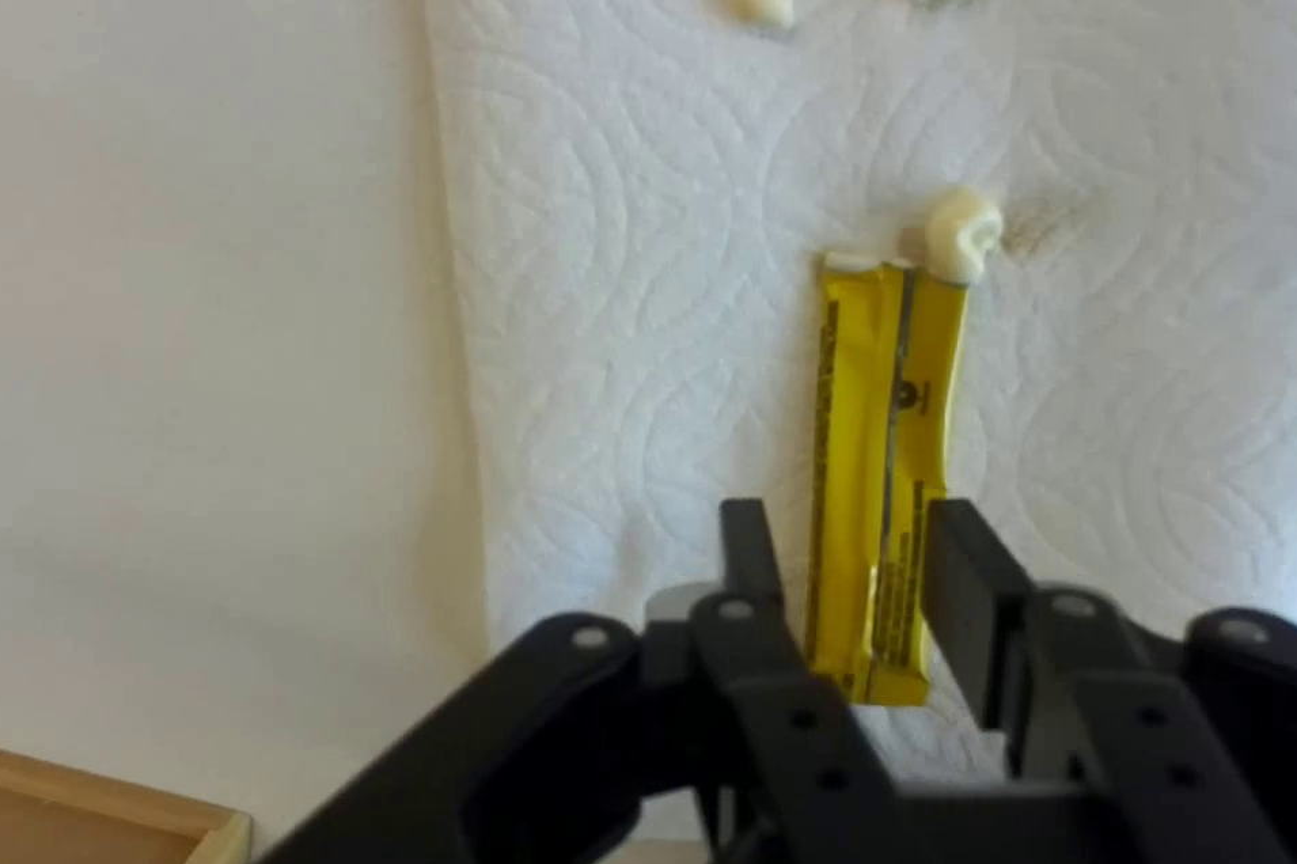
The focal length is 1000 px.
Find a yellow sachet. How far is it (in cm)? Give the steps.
Location: (854, 489)
Endpoints: (814, 476), (945, 489)
Size in pixels = √((945 - 814)² + (489 - 476)²) = 132 px
True size ≈ 2.6 cm
Depth = focal length · true size / size in pixels = 1000 · 2.6 / 132 = 19.7 cm
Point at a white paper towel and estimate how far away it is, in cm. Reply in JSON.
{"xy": [638, 325], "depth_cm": 19.8}
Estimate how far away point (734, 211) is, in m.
0.189
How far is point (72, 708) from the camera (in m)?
0.250
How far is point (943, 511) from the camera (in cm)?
16.1
